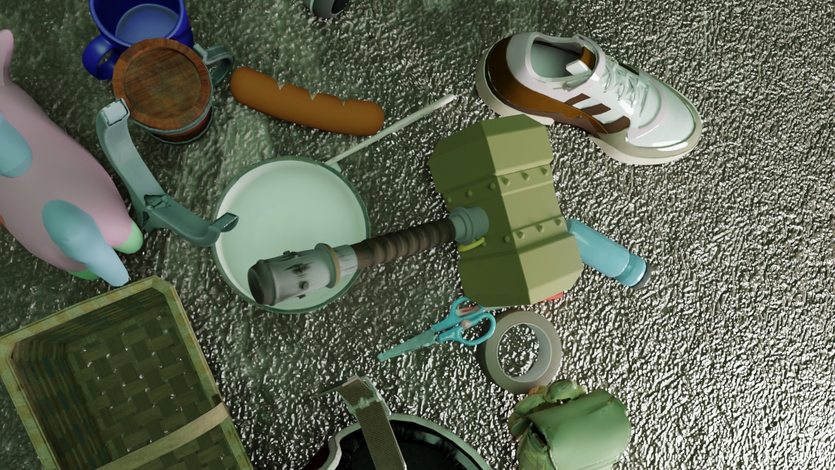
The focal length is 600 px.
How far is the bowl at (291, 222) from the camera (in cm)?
61.0
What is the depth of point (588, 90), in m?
0.630
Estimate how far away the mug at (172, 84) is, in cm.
57.3
